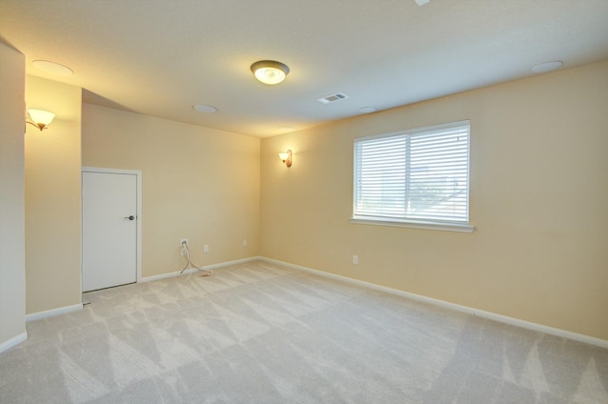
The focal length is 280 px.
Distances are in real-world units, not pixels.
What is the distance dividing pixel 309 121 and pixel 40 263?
3.91 meters

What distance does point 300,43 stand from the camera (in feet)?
7.38

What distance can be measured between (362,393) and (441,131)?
3.02 m

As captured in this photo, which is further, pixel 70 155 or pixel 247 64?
pixel 70 155

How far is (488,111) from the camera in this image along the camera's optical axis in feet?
10.2

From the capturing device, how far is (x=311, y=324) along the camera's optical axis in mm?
2943

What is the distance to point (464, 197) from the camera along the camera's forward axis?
3311mm

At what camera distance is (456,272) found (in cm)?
334

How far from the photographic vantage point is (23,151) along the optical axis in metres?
2.55

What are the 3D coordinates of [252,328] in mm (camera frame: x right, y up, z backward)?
(-535, -1297, -2836)

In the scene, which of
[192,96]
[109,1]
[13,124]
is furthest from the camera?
[192,96]

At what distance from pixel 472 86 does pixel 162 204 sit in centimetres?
465

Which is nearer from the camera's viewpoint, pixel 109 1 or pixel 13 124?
pixel 109 1

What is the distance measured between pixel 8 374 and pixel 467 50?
174 inches

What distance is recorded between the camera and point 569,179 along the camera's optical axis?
8.75ft

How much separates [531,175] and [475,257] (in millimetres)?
1048

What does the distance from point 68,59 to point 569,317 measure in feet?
17.5

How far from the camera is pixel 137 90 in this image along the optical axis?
3.26m

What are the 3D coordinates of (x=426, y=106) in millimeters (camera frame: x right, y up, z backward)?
(1582, 1238, -3569)

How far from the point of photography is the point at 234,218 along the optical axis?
18.2 feet

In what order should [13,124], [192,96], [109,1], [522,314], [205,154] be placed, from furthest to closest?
[205,154], [192,96], [522,314], [13,124], [109,1]

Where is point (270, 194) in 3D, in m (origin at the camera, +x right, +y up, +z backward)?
(-0.70, 0.15, -5.73)

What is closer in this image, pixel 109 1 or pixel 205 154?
pixel 109 1
